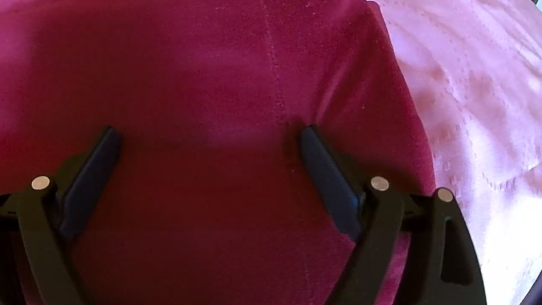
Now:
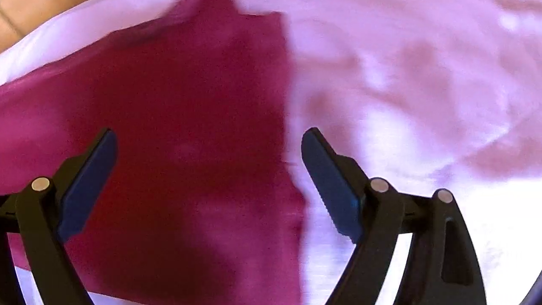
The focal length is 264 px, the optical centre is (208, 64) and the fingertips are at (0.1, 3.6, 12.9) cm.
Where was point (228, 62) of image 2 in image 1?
[327, 33]
